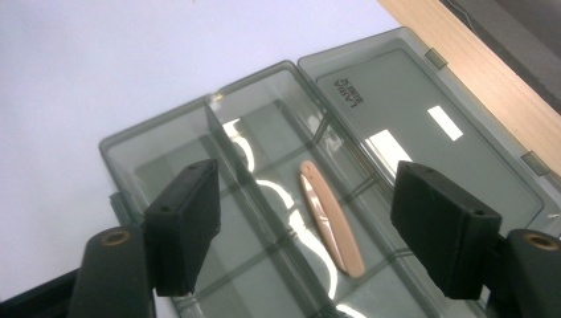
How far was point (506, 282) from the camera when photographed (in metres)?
0.061

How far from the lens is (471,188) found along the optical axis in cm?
21.1

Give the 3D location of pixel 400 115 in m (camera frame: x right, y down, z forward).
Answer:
(0.095, -0.034, 0.227)

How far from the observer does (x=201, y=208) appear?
8.1cm

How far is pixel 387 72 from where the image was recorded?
0.239 metres

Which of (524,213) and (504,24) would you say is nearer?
(524,213)

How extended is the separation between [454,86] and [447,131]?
0.152ft

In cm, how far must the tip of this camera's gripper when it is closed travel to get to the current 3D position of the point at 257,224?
8.7

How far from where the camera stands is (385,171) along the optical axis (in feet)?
0.678

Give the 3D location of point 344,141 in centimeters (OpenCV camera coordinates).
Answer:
(4.2, -1.2, 18.8)

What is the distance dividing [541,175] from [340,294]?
18.4 centimetres

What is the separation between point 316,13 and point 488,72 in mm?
182

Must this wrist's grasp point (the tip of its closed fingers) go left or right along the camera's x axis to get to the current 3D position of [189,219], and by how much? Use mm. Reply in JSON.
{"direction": "left", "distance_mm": 31}

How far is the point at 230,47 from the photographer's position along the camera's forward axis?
0.245 m

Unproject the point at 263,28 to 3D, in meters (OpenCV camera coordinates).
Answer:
(-0.014, -0.117, 0.257)

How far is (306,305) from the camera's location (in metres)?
0.172

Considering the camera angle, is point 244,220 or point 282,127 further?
point 282,127

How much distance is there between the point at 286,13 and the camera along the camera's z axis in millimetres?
267

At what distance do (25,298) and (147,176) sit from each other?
0.142 meters

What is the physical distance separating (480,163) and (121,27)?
0.310m

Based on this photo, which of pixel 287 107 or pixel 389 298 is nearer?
pixel 389 298

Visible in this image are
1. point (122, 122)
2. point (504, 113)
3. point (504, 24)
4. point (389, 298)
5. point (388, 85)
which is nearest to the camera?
point (389, 298)

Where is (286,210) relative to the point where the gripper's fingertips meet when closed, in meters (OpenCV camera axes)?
(-0.004, 0.028, 0.081)

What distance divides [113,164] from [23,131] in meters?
0.094

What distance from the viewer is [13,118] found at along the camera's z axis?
0.651 ft

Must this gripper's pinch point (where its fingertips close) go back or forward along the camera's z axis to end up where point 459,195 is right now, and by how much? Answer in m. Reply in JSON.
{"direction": "back", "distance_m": 0.038}

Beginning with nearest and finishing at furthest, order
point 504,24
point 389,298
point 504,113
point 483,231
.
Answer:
point 483,231
point 389,298
point 504,113
point 504,24
